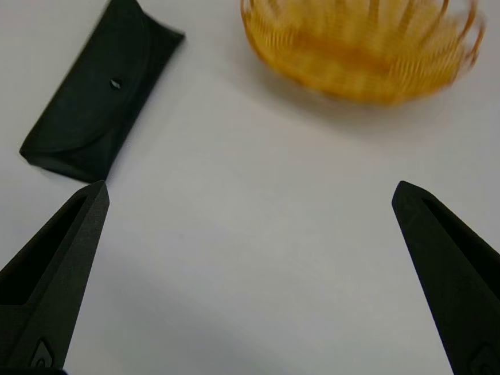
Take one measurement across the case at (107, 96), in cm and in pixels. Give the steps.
Real span ≈ 7.1 cm
Endpoints: (68, 73), (138, 115)
Span in the image = √((138 - 68)² + (115 - 73)²) = 82 px
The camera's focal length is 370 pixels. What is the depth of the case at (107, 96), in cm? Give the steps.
Depth = focal length · real span / span in the image = 370 · 7.1 / 82 = 32.0 cm
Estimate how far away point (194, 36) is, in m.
0.363
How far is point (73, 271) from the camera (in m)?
0.097
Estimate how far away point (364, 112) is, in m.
0.324
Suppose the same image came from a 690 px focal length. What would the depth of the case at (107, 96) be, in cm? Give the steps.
Depth = focal length · real span / span in the image = 690 · 7.1 / 82 = 59.7 cm
